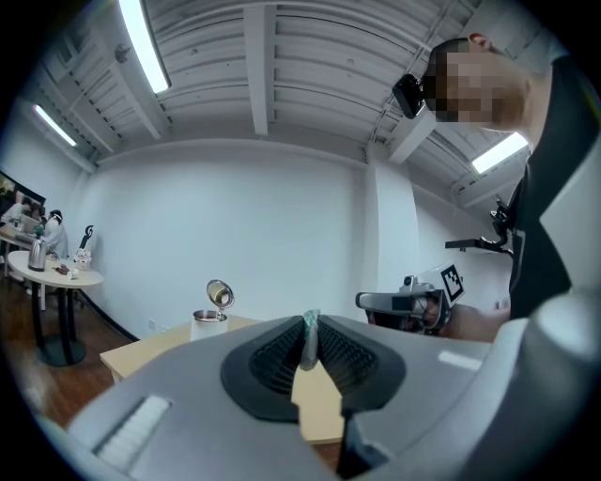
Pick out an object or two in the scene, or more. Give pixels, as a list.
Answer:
- tea bag [309, 347]

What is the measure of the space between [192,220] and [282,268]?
3.272 feet

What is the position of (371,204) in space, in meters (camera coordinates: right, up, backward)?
(0.691, 0.376, -1.312)

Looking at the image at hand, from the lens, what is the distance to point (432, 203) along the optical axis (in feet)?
5.36

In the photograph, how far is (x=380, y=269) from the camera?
1055 millimetres

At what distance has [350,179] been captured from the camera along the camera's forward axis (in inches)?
58.30

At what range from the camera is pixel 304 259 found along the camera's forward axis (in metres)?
1.25

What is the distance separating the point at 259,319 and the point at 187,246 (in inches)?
37.58

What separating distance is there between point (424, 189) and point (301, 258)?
1967 millimetres

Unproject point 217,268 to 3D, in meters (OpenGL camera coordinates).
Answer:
(-0.752, -0.235, -1.137)

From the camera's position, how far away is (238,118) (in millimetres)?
1338

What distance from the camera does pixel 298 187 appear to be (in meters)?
1.38

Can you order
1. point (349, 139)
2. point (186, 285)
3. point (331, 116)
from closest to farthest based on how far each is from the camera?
point (186, 285) → point (331, 116) → point (349, 139)

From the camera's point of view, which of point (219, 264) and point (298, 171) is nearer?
point (219, 264)

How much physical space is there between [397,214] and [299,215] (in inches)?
37.45

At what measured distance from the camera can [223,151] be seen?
1.36 metres

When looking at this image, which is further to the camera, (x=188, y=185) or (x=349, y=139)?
(x=349, y=139)

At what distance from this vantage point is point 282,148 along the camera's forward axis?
1.41 metres
